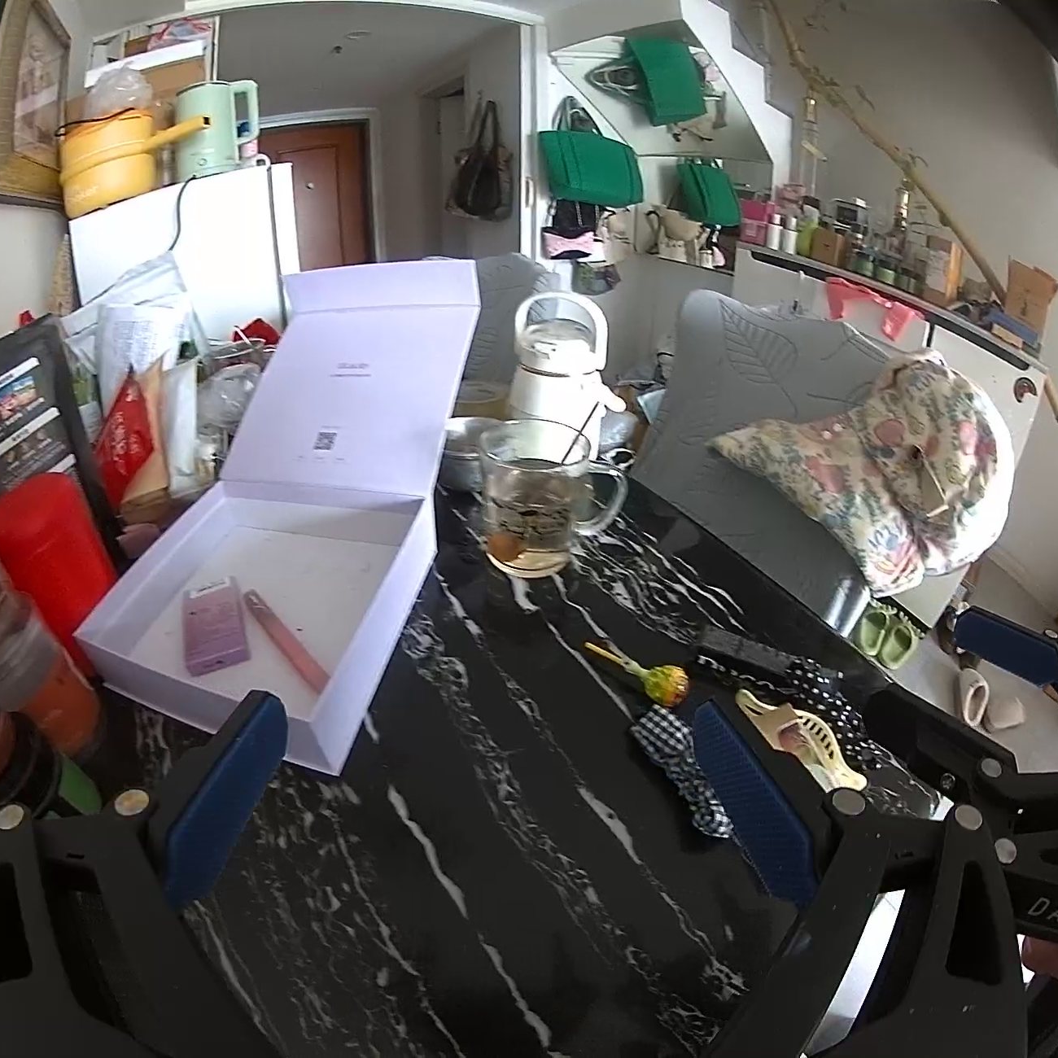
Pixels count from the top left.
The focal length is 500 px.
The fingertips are 17 cm off the work surface.
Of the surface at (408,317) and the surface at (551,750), the surface at (551,750) is lower.
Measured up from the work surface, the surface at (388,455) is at 8 cm.
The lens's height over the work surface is 28 cm.
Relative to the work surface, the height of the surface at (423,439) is 9 cm.
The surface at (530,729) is 0 cm above the work surface.
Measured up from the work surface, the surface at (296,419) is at 10 cm.
